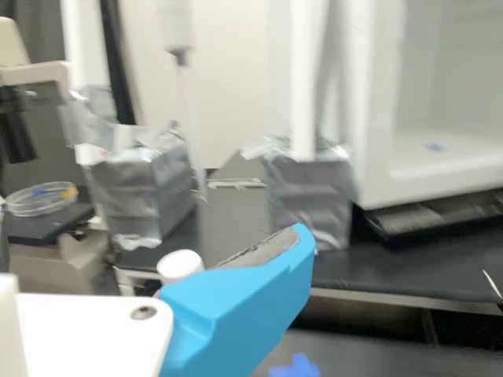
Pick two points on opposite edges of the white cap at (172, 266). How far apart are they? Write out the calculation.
True span ≈ 4.1 cm
Endpoints: (158, 272), (199, 256)
Span in the image = √((199 − 158)² + (272 − 256)²) = 44 px
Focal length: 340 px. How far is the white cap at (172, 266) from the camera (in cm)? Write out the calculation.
Depth = focal length × true span / span in the image = 340 × 4.1 / 44 = 31.7 cm
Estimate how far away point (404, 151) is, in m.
0.493
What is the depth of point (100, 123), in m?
0.429
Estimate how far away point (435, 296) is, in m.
0.318
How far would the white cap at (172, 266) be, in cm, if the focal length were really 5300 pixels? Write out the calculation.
Depth = focal length × true span / span in the image = 5300 × 4.1 / 44 = 493.9 cm
